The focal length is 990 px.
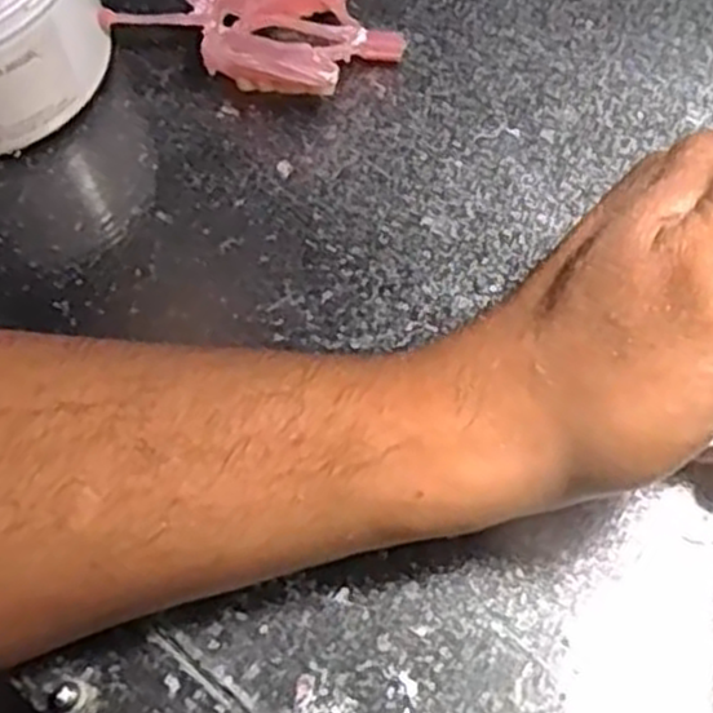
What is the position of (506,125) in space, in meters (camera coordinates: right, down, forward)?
(0.050, -0.077, 0.326)

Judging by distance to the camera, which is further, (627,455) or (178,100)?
(178,100)

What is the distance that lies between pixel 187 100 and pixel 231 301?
86mm

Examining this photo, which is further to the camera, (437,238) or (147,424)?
(437,238)

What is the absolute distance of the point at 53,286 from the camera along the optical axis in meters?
0.307

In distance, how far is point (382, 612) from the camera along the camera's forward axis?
0.256 metres

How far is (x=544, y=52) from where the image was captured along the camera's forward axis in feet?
1.117

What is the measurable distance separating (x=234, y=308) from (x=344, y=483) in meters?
0.097

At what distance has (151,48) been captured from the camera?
1.151ft

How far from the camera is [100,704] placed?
25.2 cm

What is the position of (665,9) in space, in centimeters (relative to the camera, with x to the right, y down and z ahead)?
(11.1, -12.5, 34.8)

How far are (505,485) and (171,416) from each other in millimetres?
75

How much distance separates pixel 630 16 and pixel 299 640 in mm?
242

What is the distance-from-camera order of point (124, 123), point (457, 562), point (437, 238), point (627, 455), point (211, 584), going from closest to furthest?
1. point (627, 455)
2. point (211, 584)
3. point (457, 562)
4. point (437, 238)
5. point (124, 123)

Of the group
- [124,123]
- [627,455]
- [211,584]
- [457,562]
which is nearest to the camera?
[627,455]

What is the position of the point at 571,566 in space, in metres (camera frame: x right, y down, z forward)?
(0.056, 0.054, 0.258)

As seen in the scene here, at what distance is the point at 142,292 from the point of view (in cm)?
30.5

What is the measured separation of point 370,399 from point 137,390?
52 mm

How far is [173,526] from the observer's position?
21.7 centimetres

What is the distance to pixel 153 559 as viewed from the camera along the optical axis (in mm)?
220

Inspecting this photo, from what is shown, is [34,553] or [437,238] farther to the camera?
[437,238]

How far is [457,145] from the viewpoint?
324 mm

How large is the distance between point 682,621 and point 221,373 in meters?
0.131
